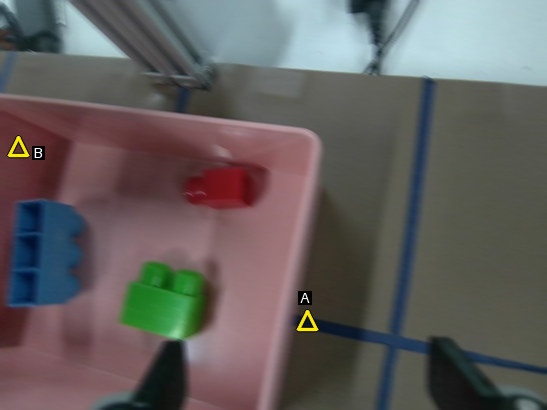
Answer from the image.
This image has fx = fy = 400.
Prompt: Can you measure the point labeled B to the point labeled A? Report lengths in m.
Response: 0.34

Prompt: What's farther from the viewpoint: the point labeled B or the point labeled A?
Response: point labeled B

